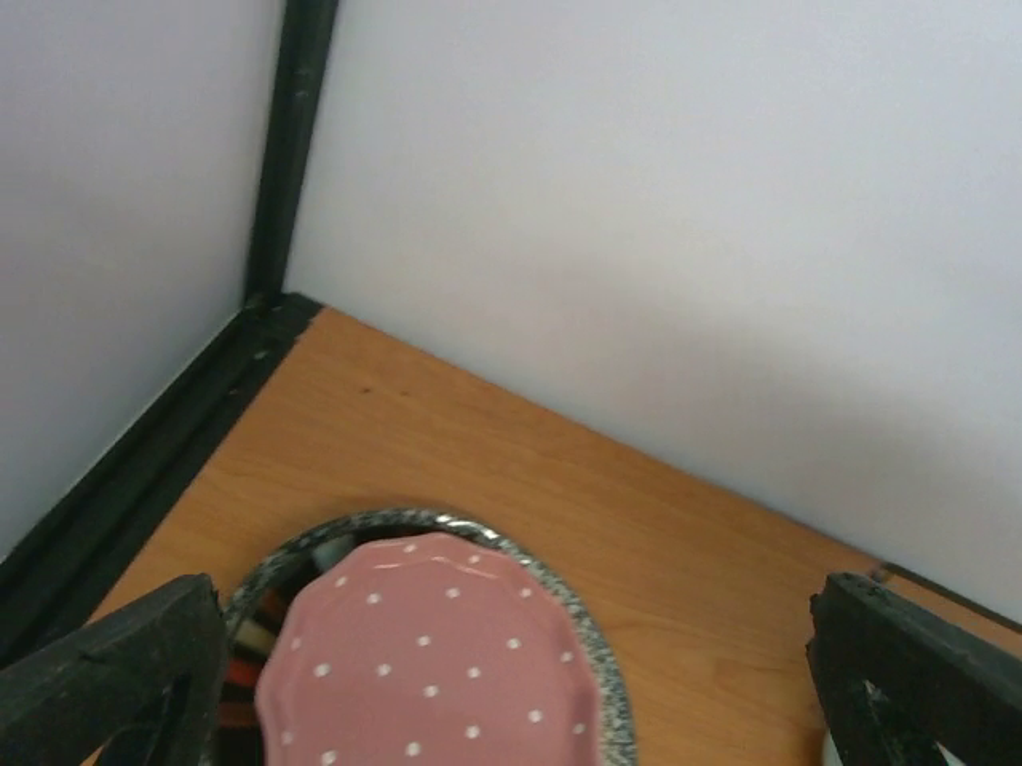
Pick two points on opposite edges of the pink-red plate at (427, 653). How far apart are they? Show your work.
Physical span ≈ 18.5 cm
Opposite edges: (275, 649), (582, 649)
Apparent span = 582 − 275 = 307 px
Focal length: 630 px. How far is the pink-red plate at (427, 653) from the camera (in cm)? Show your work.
Distance from the camera = focal length × physical span / apparent span = 630 × 18.5 / 307 = 38.0 cm
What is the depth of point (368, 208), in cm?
53.3
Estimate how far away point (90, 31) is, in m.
0.274
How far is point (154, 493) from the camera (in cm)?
42.4
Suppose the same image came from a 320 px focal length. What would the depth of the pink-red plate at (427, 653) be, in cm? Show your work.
Distance from the camera = focal length × physical span / apparent span = 320 × 18.5 / 307 = 19.3 cm
